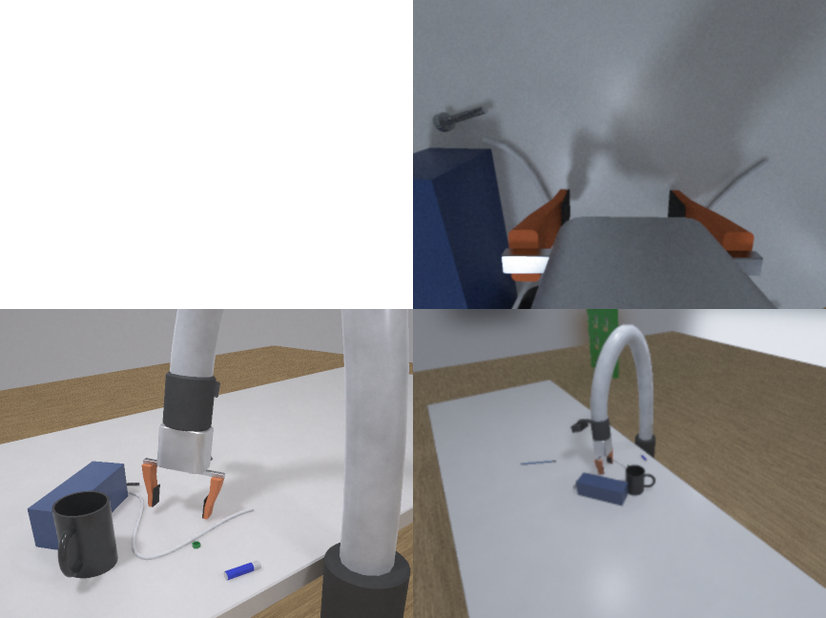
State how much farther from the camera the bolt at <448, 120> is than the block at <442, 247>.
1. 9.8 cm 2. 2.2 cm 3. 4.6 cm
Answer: 2
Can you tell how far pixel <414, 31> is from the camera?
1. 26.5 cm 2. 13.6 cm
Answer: 2
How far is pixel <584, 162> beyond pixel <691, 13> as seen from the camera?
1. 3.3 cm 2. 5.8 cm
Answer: 1
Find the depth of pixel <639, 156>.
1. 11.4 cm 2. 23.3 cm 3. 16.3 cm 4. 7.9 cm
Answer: 3
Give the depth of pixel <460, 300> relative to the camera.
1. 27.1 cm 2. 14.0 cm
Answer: 2
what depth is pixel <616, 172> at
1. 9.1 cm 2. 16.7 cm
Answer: 2
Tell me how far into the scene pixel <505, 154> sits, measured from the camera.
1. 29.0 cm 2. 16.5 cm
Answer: 2
